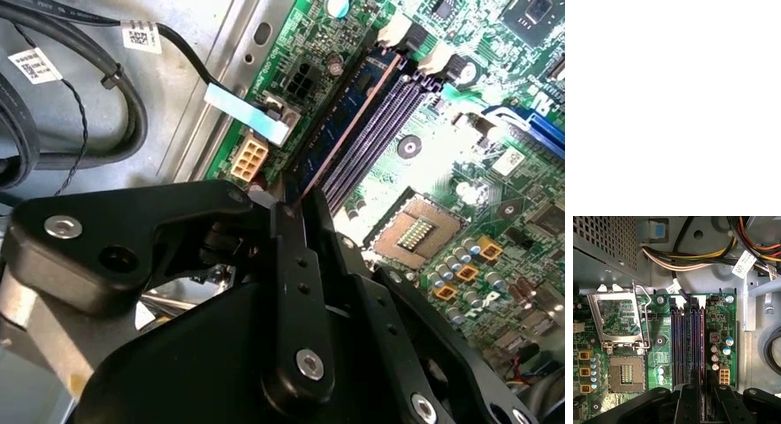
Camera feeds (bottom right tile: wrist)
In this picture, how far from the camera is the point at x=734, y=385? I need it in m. 0.177 m
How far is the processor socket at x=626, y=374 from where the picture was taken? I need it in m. 0.191 m
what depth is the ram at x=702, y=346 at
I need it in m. 0.166 m
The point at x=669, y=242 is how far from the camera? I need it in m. 0.188 m
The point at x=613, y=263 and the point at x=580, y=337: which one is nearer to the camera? The point at x=613, y=263
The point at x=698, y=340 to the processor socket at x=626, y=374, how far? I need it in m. 0.089 m
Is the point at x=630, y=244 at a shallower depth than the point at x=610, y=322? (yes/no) Yes
